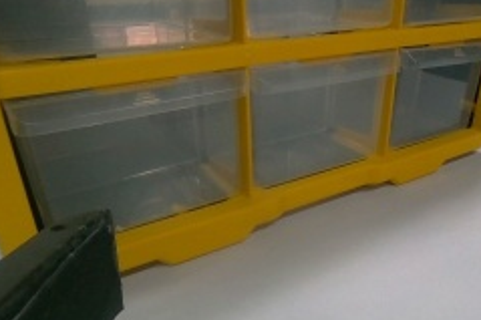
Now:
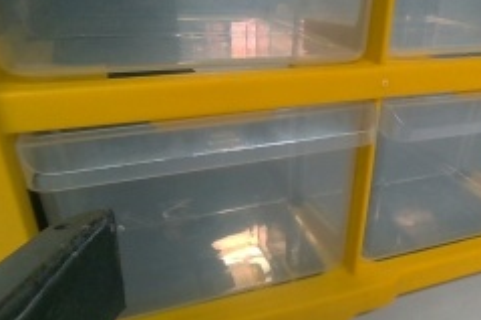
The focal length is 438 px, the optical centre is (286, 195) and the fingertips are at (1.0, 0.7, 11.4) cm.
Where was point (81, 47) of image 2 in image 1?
[38, 43]
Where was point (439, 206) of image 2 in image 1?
[309, 149]
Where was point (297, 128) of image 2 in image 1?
[193, 88]
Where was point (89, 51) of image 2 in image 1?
[45, 45]
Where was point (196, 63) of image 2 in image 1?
[118, 49]
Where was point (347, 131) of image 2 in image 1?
[227, 88]
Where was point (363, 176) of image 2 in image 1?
[244, 121]
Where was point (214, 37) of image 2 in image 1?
[127, 34]
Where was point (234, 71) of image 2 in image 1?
[144, 53]
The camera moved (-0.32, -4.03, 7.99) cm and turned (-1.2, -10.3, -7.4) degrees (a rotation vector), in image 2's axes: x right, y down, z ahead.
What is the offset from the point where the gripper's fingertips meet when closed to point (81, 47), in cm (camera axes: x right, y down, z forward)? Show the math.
Same point in image 1: (38, 43)
Lens distortion: small
Without the rotation = (38, 43) rotated by (1.2, 10.3, 7.4) degrees = (152, 21)
Shift in x = 152 - 81 = 71 px
Pixels from centre = 152 - 286 = -134 px
Depth = (focal length * move right - pixels from centre * move ahead) / shift = (438 * (-0.32) - (-134) * 7.99) / 71 = (-140.16 - (-1070.66)) / 71 = 930.5 / 71 = 13.1 cm
Right of the camera = (x - centre x) * depth / focal length = (81 - 286) * 13.1 / 438 = -6.1 cm
Down from the camera = (y - centre y) * depth / focal length = (47 - 195) * 13.1 / 438 = -4.4 cm
Offset = (right, down, depth) - fingertips = (-6.1, -4.4, 13.1) - (1.0, 0.7, 11.4) = (-7.1, -5.1, 1.7) cm
Between the fingers? no
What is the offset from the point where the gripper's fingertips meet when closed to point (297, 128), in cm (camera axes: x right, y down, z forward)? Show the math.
Same point in image 1: (193, 88)
Lens distortion: small
Without the rotation = (193, 88) rotated by (1.2, 10.3, 7.4) degrees = (287, 74)
Shift in y = 74 - 128 = -54 px
Pixels from centre = 74 - 195 = -121 px
Depth = (focal length * move down - pixels from centre * move ahead) / shift = (438 * (-4.03) - (-121) * 7.99) / (-54) = (-1765.14 - (-966.79)) / (-54) = -798.35 / (-54) = 14.8 cm
Right of the camera = (x - centre x) * depth / focal length = (297 - 286) * 14.8 / 438 = 0.4 cm
Down from the camera = (y - centre y) * depth / focal length = (128 - 195) * 14.8 / 438 = -2.3 cm
Offset = (right, down, depth) - fingertips = (0.4, -2.3, 14.8) - (1.0, 0.7, 11.4) = (-0.6, -3.0, 3.4) cm
Between the fingers? no
